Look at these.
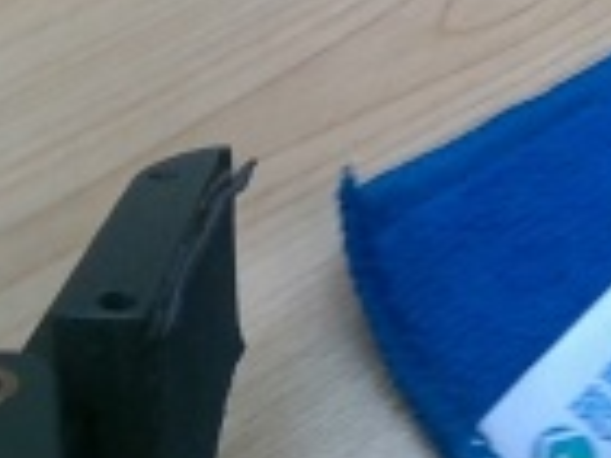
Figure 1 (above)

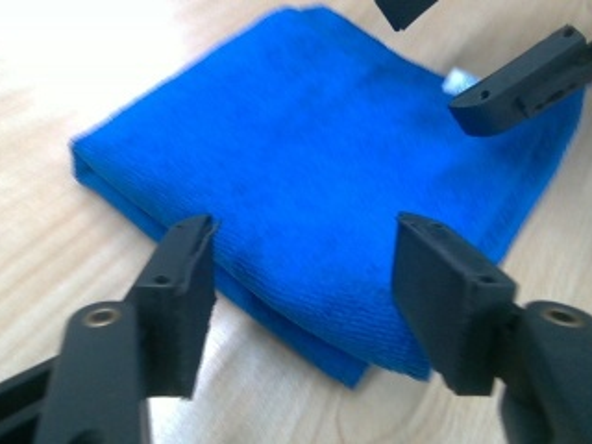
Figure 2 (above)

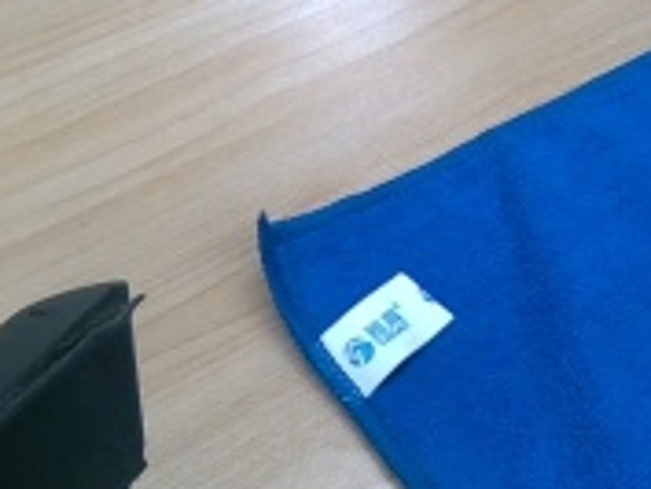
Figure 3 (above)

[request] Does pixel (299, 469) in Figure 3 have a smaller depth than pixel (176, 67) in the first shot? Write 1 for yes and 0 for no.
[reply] 0
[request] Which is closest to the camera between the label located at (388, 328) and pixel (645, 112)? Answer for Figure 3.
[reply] the label located at (388, 328)
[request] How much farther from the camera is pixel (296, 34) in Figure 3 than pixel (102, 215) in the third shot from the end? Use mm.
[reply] 147 mm
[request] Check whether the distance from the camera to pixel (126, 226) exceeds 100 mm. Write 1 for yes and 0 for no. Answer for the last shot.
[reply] 1
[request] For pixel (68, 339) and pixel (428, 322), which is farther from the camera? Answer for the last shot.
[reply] pixel (428, 322)
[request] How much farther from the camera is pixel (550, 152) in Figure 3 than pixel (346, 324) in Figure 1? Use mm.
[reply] 123 mm
